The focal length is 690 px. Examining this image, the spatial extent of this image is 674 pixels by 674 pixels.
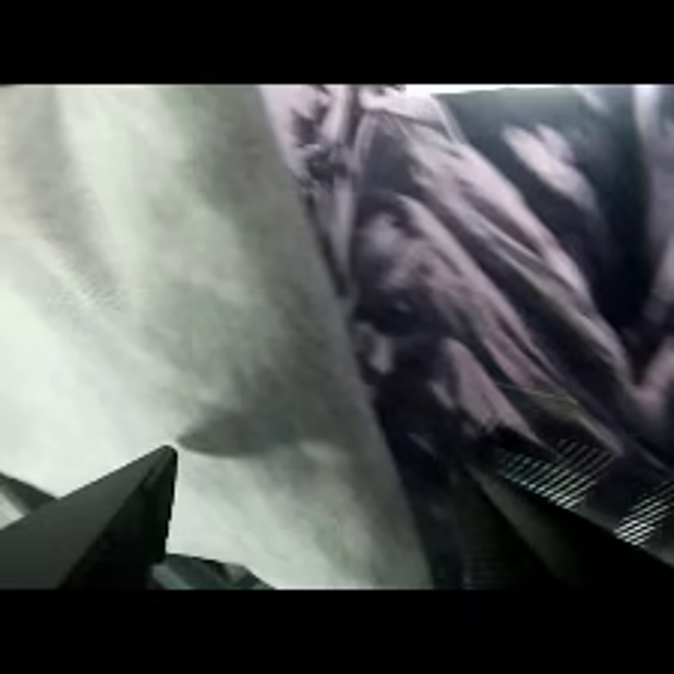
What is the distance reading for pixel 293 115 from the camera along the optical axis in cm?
16.9

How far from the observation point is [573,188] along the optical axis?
12.3cm

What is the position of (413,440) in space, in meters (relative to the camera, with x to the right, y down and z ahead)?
(0.036, 0.020, 0.205)

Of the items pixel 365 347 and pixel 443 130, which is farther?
pixel 365 347

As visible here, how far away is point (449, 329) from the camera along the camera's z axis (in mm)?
167

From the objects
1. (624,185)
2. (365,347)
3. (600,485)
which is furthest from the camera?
(365,347)

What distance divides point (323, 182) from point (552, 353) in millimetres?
70

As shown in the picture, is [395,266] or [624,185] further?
[395,266]

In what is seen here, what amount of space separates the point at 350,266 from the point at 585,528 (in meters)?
0.09

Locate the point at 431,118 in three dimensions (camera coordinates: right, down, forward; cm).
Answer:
(2.8, -5.1, 13.8)

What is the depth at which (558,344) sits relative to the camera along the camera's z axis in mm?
144

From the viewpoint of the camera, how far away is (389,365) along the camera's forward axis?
7.64 inches

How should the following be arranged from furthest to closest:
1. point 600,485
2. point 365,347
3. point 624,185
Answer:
point 365,347
point 600,485
point 624,185

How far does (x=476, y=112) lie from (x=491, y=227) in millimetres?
23

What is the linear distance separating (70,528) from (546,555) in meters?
0.09

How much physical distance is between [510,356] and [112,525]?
0.10 metres

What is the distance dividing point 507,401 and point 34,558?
109 millimetres

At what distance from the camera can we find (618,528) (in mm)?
157

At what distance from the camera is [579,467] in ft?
0.52

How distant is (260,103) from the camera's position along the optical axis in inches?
6.91

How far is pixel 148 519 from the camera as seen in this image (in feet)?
0.56

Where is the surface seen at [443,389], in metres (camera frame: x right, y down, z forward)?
(0.039, 0.004, 0.181)
